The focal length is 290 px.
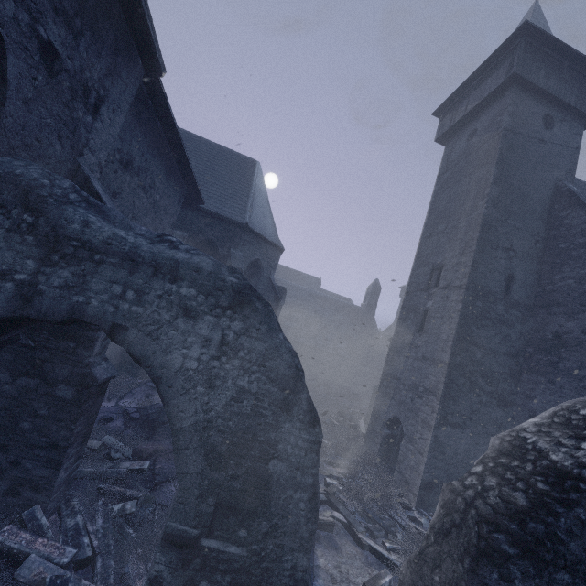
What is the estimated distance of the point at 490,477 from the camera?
2.47 meters

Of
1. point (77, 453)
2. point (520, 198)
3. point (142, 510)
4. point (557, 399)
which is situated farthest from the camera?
point (520, 198)

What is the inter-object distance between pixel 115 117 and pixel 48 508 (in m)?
5.91

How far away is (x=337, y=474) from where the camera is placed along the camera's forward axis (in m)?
8.29

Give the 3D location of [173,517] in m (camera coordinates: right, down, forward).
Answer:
(-1.08, 2.04, 2.66)

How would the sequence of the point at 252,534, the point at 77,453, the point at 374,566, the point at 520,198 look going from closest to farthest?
the point at 252,534 < the point at 77,453 < the point at 374,566 < the point at 520,198

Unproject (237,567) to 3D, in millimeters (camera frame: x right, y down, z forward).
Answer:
(-507, 2512, 2684)

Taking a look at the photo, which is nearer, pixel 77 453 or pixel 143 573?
pixel 143 573

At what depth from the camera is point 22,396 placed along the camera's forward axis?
3971 mm

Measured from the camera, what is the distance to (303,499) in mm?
2809

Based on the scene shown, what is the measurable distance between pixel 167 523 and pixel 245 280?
2.36 metres

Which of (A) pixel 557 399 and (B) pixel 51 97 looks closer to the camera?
(B) pixel 51 97

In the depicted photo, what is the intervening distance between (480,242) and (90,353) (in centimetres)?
1020

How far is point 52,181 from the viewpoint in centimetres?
314

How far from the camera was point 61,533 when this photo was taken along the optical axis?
12.5 feet

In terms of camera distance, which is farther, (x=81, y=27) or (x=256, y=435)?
(x=81, y=27)

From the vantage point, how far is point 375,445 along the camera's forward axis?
10.4 meters

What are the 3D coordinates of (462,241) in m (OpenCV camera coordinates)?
(5.59, -1.70, 9.65)

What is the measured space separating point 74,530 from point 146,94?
7656mm

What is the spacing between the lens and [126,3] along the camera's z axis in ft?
13.1

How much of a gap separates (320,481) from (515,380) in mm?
6482

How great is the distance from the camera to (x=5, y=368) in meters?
3.96

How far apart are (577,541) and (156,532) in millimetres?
4736
